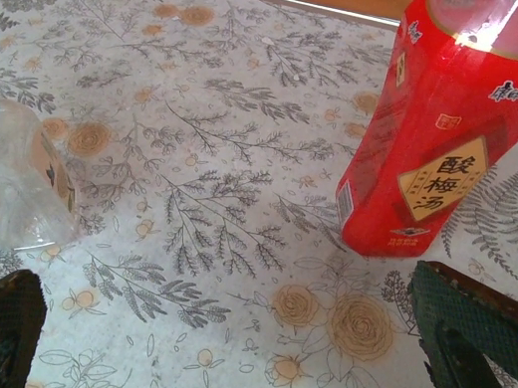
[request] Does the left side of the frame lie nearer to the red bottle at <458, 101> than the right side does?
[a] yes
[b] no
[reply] b
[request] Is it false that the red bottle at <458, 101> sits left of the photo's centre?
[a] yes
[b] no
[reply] a
